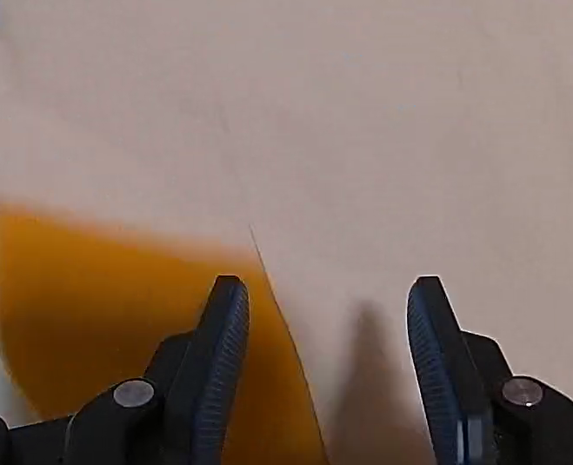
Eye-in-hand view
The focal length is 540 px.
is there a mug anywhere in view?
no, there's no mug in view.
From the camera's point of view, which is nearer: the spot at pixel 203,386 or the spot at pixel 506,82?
the spot at pixel 203,386
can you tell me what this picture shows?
a two-fingered black gripper is over a plain pale pinkish-beige surface, with a blurry orange-yellow piece of something at the lower left.
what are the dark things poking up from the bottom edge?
two black gripper fingers
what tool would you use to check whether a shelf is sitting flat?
a spirit level
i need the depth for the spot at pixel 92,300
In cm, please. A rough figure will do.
16 centimetres
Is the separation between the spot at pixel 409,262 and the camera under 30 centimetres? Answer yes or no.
yes
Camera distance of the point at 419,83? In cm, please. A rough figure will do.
21 centimetres
